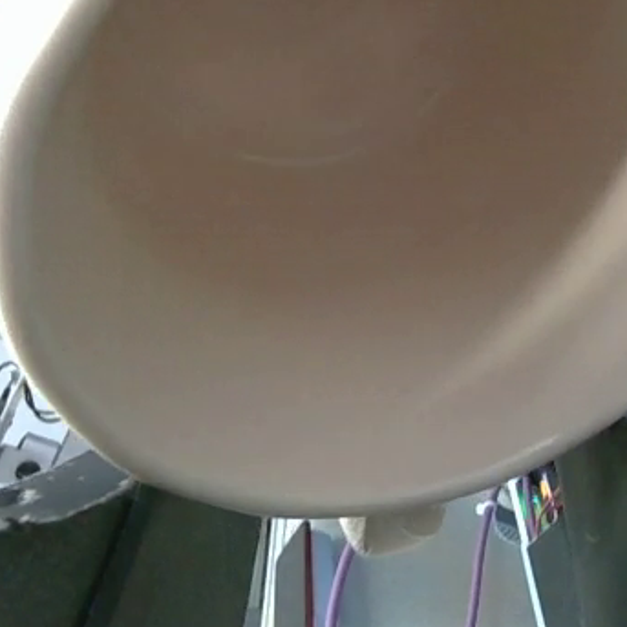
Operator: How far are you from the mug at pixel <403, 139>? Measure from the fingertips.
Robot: 1.9in.
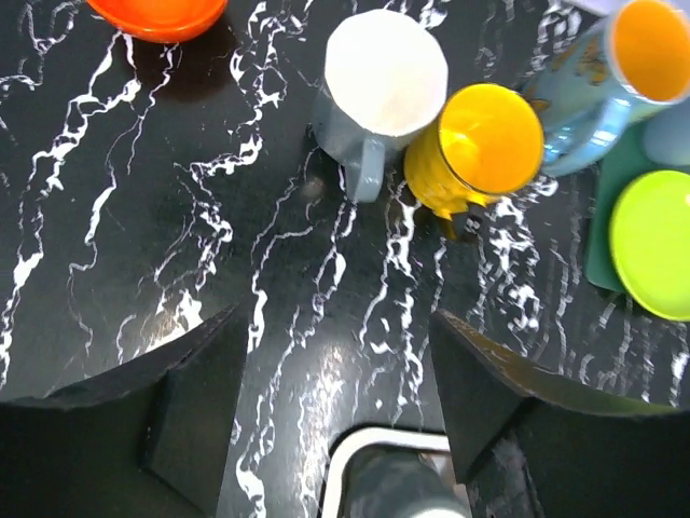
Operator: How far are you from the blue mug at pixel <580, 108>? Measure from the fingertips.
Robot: 11.9in.
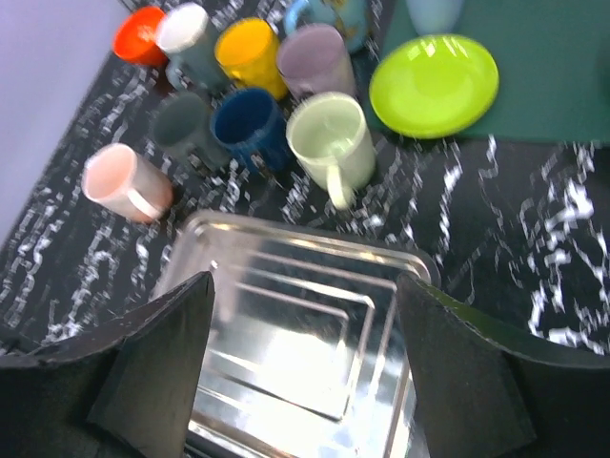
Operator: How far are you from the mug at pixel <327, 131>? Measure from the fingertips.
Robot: 13.0in.
